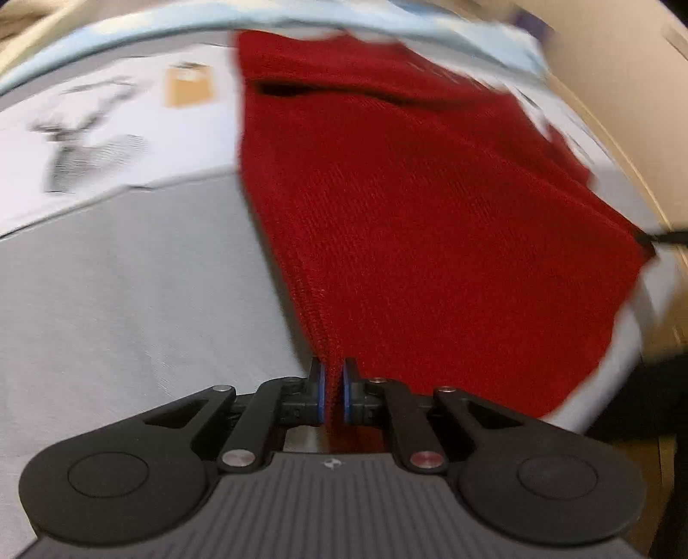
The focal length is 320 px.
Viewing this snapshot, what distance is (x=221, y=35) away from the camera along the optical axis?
422 mm

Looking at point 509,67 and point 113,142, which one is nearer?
point 113,142

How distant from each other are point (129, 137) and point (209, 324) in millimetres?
242

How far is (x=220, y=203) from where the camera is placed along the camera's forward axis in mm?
259

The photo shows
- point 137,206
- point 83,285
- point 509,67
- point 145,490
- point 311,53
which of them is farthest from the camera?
point 509,67

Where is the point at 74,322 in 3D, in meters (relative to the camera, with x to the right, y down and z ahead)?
(-0.196, 0.026, 0.182)

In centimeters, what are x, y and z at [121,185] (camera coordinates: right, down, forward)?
(-20.1, -9.6, 24.2)

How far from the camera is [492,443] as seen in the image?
61mm

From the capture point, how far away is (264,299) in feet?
0.76

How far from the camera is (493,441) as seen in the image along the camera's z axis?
0.202ft

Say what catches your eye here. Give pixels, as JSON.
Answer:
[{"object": "red knitted sweater", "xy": [408, 206]}]

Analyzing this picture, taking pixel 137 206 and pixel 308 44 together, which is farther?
pixel 308 44

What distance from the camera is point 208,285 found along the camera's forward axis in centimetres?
22.4

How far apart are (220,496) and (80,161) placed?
363 mm

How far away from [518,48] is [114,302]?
1.30 meters

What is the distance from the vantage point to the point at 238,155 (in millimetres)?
284

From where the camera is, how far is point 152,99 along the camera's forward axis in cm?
30.6

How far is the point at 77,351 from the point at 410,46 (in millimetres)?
807
